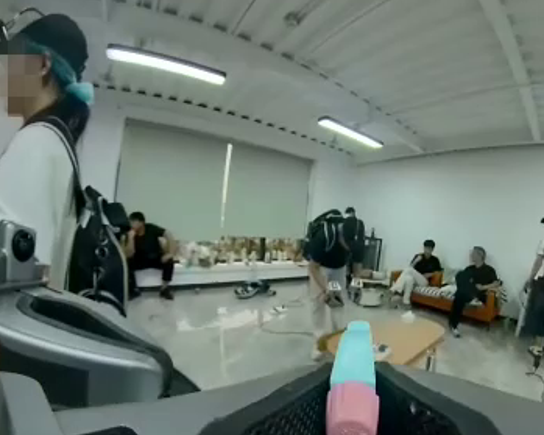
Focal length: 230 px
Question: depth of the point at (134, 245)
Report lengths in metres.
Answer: about 3.256 m

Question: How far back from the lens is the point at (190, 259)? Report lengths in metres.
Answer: about 3.724 m

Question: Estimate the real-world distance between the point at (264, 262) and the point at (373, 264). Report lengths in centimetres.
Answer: about 205.3 cm

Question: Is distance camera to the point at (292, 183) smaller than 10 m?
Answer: yes

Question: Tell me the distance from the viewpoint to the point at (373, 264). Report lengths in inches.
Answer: about 159.1 in

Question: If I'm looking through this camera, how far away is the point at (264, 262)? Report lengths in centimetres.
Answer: about 440.8 cm

